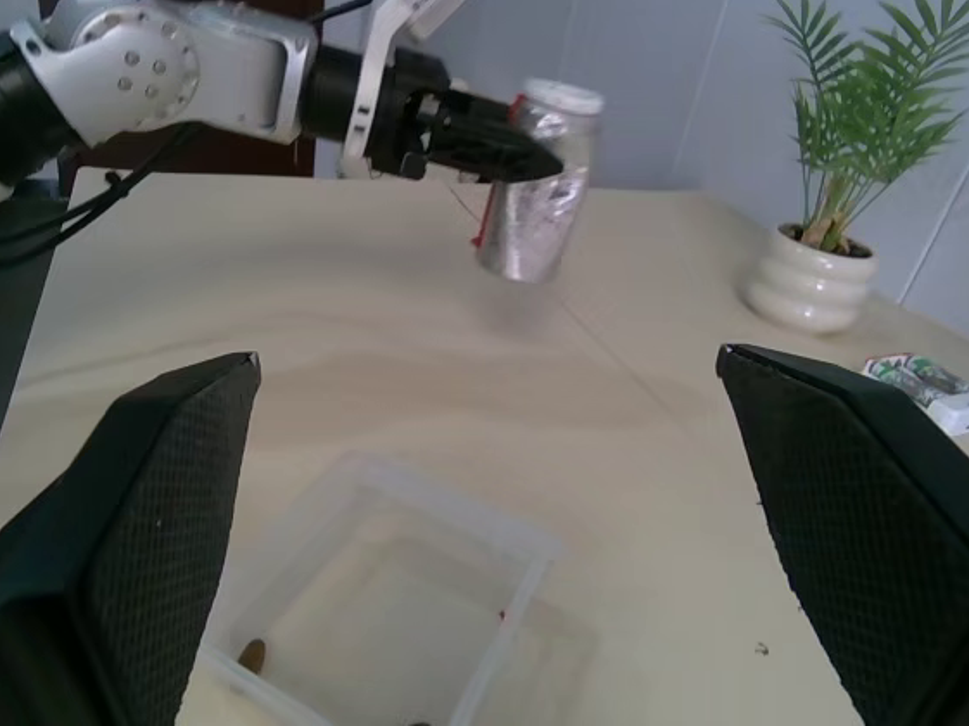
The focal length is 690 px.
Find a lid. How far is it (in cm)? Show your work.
Position in the image: (572, 99)
Edge pixels: (525, 86), (601, 108)
Apparent size = √((601 - 525)² + (108 - 86)²) = 79 px
True size ≈ 4.3 cm
Depth = focal length × true size / apparent size = 690 × 4.3 / 79 = 37.6 cm
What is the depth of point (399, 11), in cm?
32.6
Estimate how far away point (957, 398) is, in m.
0.49
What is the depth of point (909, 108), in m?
0.53
